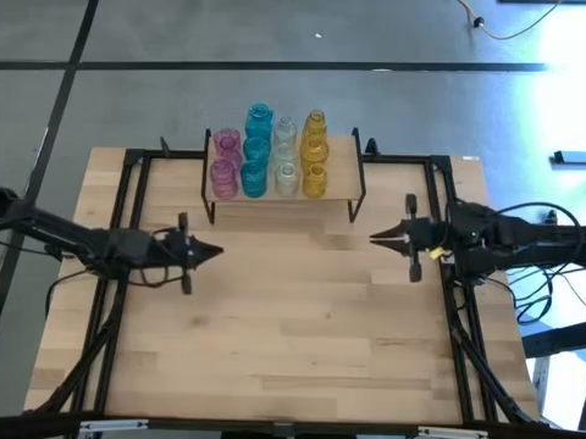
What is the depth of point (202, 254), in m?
0.871
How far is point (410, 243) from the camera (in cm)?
80.3
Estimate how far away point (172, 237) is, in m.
0.803
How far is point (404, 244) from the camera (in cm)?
78.6
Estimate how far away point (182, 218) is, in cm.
87.9
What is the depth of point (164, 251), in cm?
84.0
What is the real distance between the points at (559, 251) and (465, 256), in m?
0.185
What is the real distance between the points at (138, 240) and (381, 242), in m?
0.497
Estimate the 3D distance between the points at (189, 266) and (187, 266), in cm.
0.6
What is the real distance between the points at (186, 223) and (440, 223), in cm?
54.0
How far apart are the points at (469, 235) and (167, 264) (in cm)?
61.2
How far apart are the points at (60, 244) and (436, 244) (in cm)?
79.2
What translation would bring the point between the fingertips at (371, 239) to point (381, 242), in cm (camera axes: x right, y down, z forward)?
1.7, 0.4, -1.6
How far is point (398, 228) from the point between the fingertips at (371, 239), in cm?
6.2
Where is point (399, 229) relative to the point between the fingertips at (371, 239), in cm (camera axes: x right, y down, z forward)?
5.0, -2.2, -3.2
